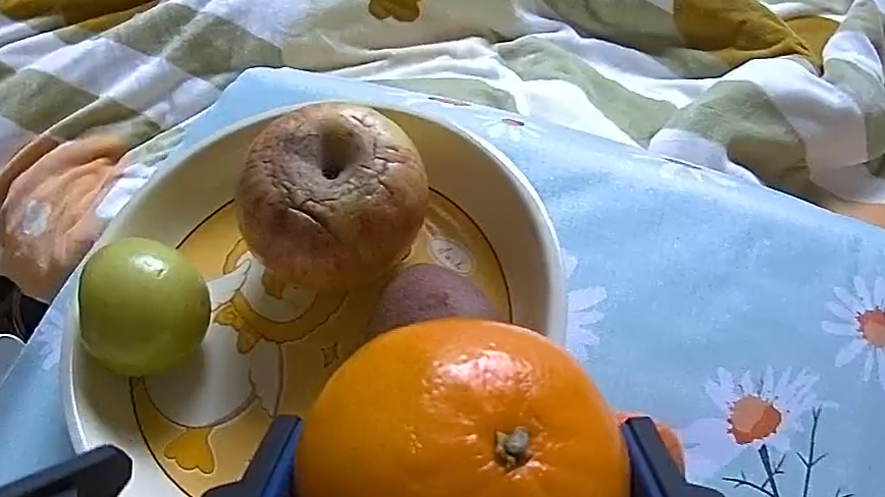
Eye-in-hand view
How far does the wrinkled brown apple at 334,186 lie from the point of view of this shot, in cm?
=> It's roughly 20.9 cm from the lens.
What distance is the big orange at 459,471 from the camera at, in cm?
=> Maybe 8.6 cm.
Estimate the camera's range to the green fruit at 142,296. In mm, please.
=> Roughly 212 mm.
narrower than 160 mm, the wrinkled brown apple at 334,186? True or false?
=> True.
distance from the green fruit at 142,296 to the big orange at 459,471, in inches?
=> roughly 6.8 in
